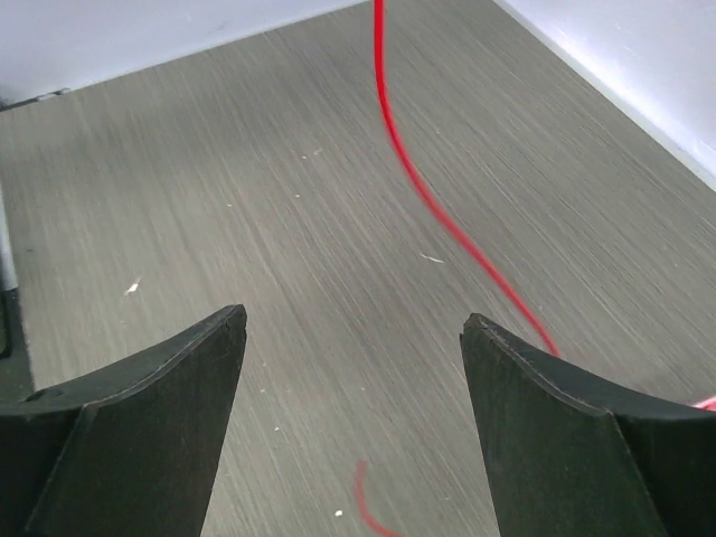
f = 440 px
(1) How far does the spot at pixel x=124, y=386 lie from the point of view of this shot, in inches? Reply in plain English.
Solution: I'd say 3.2 inches.
(2) Estimate the distance between the camera and the spot at pixel x=668, y=308. In inches, please. Reply in plain English.
Solution: 16.3 inches from the camera.
(3) Tell me how far into the scene the spot at pixel x=144, y=309 sits, measured from the camera. In inches, please. Reply in plain English.
Solution: The depth is 16.1 inches.
(4) What distance separates the spot at pixel x=596, y=97 from the camera, in inches? Reply in plain English.
Solution: I'd say 21.8 inches.
(5) Depth difference? the spot at pixel x=103, y=236 vs. the spot at pixel x=214, y=440. In inches, please. Reply in plain English.
Solution: It's 12.9 inches farther away.
(6) Estimate the real-world distance between the spot at pixel x=103, y=236 and the spot at pixel x=214, y=440. In inches, please. Reply in plain English.
Solution: ~15.9 inches
(7) depth from camera for the spot at pixel x=129, y=41
In inches, please. Reply in plain English.
Solution: 23.8 inches from the camera.
(8) What is the distance between the spot at pixel x=668, y=308 and the spot at pixel x=129, y=41, measured point to point, in inches? Reply in plain English.
Solution: Straight line: 28.9 inches.
